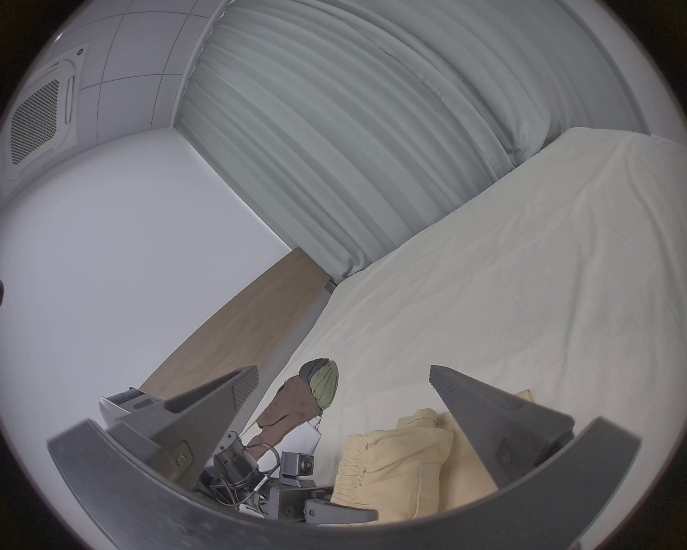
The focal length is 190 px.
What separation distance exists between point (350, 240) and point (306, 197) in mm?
448

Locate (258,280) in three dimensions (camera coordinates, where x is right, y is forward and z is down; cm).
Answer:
(-55.7, 116.7, 3.6)

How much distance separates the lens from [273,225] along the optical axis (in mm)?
1443

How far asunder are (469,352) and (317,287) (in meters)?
1.23

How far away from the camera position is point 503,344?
0.25 m

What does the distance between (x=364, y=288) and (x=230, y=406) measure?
38.98 inches

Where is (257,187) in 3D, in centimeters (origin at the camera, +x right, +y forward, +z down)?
(-67.5, 131.7, -69.9)

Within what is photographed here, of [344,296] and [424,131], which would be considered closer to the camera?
[424,131]

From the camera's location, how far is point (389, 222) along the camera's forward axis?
3.788ft

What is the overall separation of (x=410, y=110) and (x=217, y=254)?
4.791ft

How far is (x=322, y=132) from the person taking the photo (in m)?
0.98

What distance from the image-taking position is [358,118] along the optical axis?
85.9 cm

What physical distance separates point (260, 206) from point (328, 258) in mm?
709

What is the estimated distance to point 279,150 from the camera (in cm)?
111.9

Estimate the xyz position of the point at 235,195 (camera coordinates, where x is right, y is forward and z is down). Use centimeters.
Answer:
(-94.6, 142.7, -70.4)

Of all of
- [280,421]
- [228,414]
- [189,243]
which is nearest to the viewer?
[228,414]

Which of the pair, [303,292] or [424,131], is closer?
[424,131]

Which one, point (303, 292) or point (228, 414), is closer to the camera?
point (228, 414)

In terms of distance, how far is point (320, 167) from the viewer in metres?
1.09

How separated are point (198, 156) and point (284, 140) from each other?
3.421 ft

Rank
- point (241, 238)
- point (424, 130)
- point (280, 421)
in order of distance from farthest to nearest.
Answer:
point (241, 238), point (424, 130), point (280, 421)

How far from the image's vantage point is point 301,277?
4.584ft

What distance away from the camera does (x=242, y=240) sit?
1.29 m
